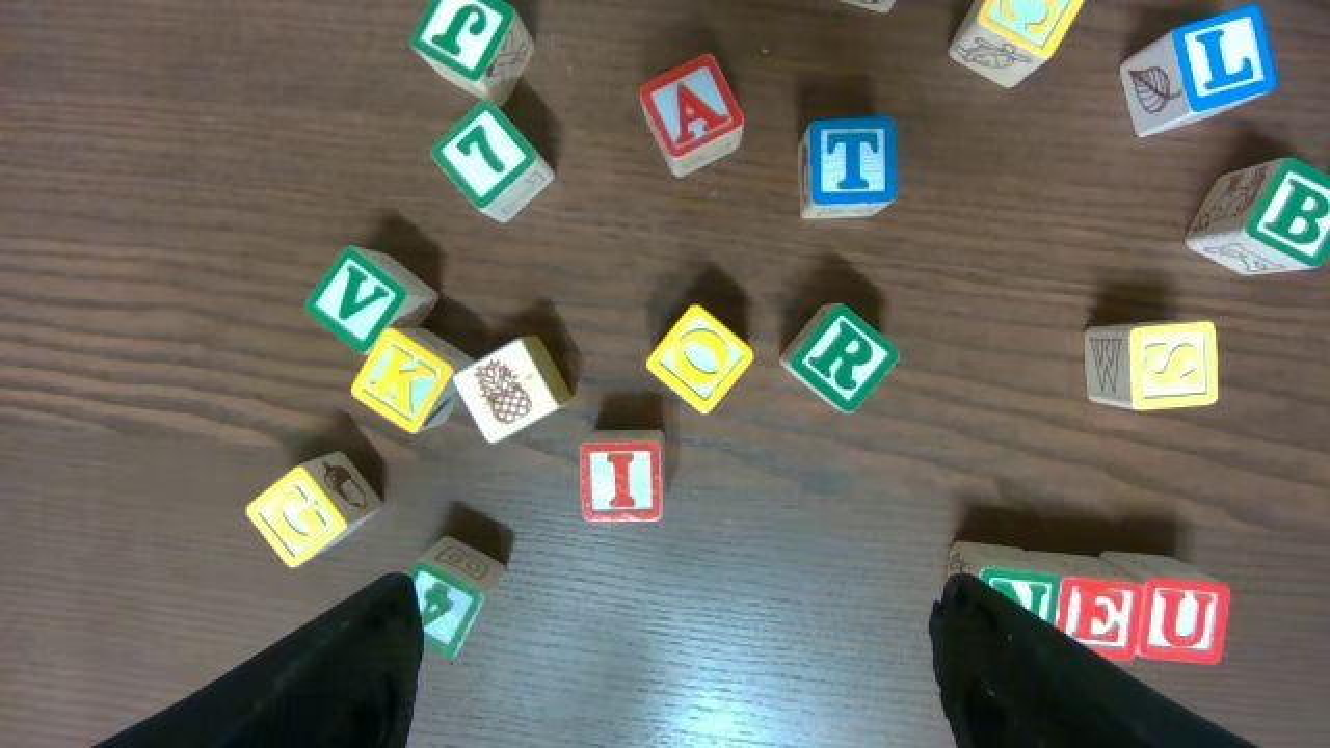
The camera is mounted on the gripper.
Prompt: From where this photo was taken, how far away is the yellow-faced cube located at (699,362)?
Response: Looks like 24.6 cm.

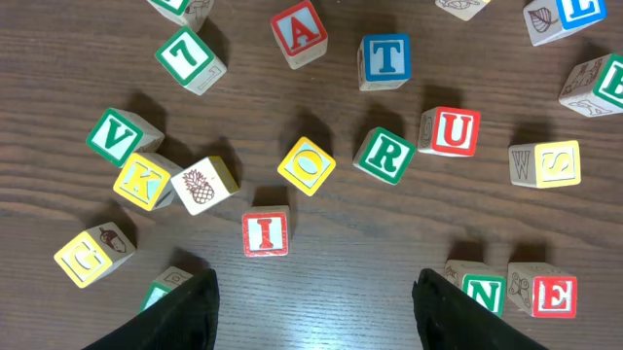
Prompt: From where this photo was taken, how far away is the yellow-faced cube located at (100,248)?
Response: Looks like 21.4 cm.

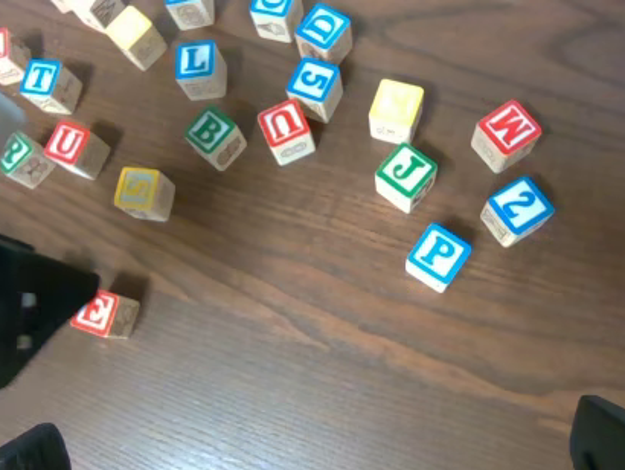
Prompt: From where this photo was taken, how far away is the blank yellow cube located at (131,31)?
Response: Looks like 38.4 cm.

